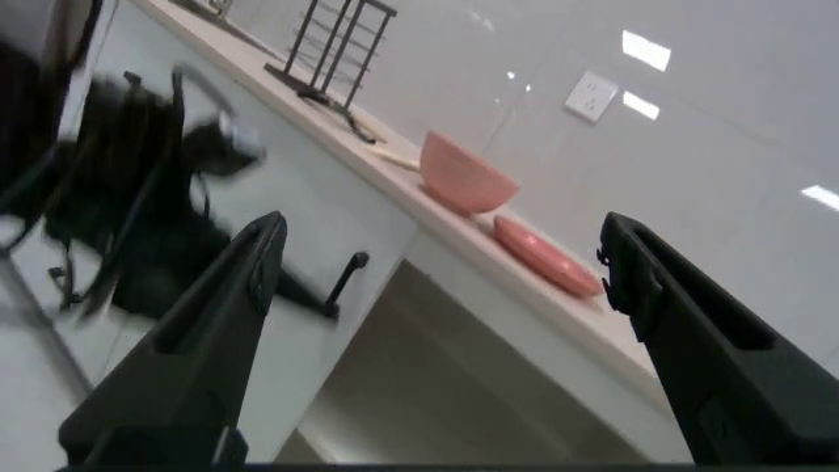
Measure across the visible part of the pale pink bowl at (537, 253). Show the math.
Physical size ≈ 14.2 cm
Edge pixels: (494, 225), (597, 293)
Apparent size = sqrt((597 - 494)^2 + (293 - 225)^2) = 123 px
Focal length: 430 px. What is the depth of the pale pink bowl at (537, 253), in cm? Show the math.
Depth = focal length * physical size / apparent size = 430 * 14.2 / 123 = 49.6 cm
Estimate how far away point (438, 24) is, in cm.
115.7
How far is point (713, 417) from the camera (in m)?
0.08
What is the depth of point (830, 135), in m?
0.77
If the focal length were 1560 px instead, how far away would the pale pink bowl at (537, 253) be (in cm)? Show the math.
Depth = focal length * physical size / apparent size = 1560 * 14.2 / 123 = 180.1 cm
